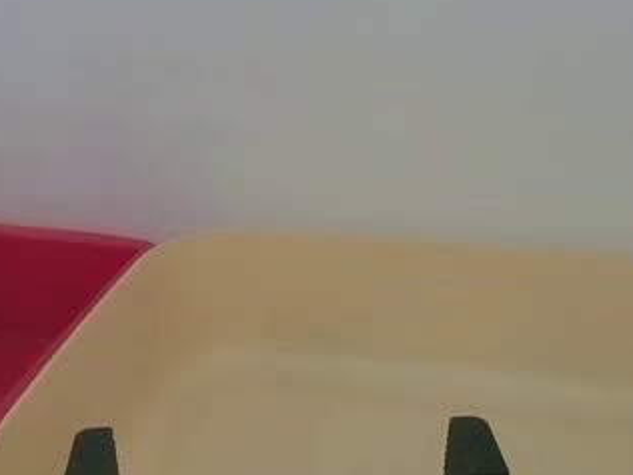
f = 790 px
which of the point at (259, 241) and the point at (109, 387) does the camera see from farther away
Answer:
the point at (259, 241)
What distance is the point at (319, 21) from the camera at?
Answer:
403 millimeters
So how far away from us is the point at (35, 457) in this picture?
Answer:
284 millimeters
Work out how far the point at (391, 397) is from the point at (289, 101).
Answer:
167 millimeters
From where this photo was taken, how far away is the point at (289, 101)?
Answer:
419 millimeters
